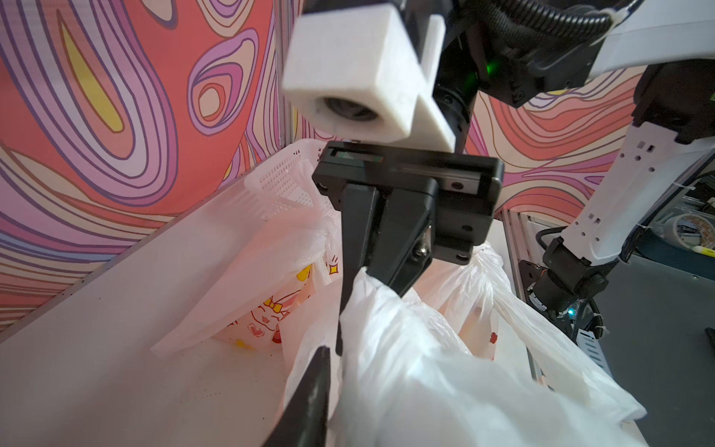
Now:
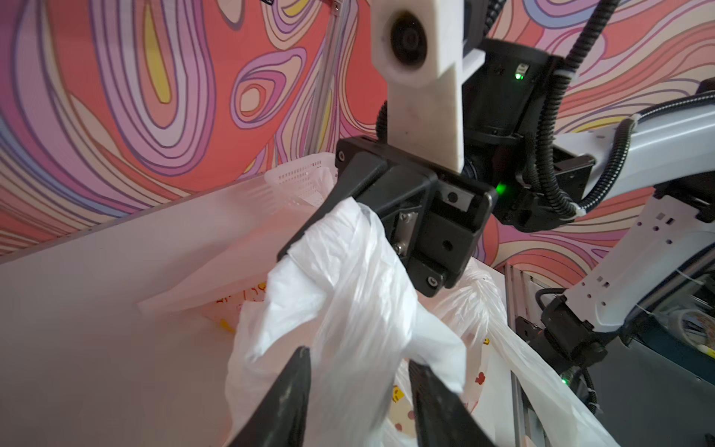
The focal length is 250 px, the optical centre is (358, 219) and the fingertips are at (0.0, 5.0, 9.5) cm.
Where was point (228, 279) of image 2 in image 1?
[235, 304]
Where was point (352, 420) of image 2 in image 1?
out of view
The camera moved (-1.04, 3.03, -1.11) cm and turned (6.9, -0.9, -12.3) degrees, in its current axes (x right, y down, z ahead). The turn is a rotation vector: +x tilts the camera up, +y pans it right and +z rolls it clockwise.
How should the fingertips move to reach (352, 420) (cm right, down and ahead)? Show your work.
Same point in image 1: out of view, so can't triangulate
Estimated depth ≈ 9.0 cm
Right of the camera ≈ -0.2 cm
Down from the camera ≈ 6.8 cm
Offset = (right, down, depth) - fingertips = (-0.2, 6.8, 9.0) - (0.0, 5.0, 9.5) = (-0.2, 1.8, -0.5) cm
Between the fingers? maybe
